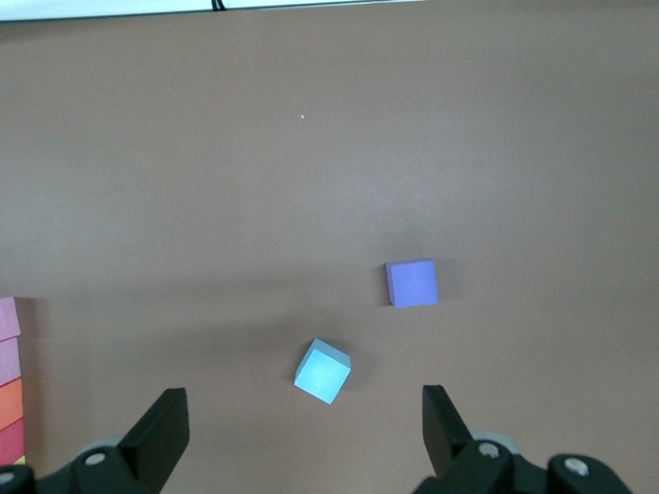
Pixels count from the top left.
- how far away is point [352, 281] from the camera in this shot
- It's roughly 61.0 centimetres from the lens.
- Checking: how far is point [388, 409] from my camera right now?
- It's roughly 61.9 centimetres from the lens.
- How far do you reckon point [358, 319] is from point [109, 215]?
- Best guess: 41.2 centimetres.
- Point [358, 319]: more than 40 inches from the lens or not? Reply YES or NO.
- NO
